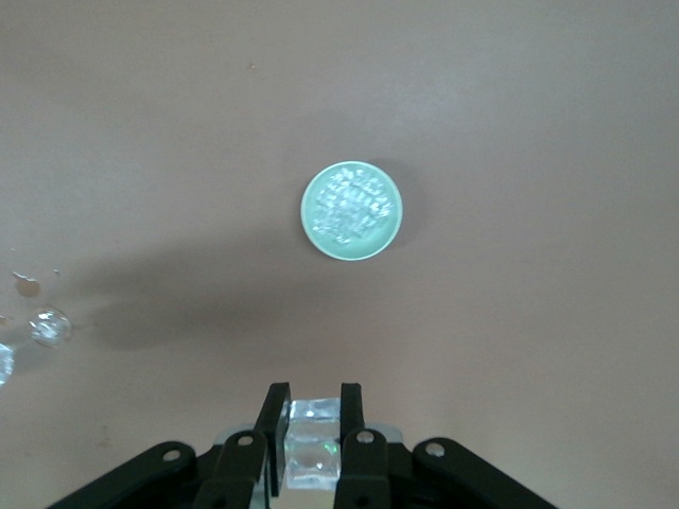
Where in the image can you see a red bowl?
Can't see any red bowl
